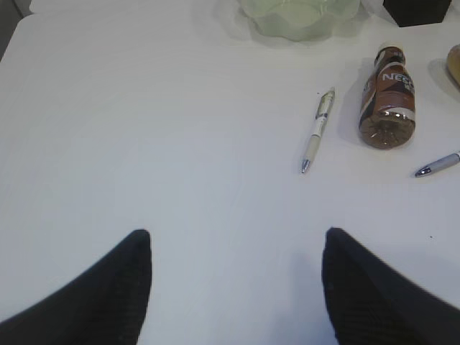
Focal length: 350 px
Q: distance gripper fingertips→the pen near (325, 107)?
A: 36.6 centimeters
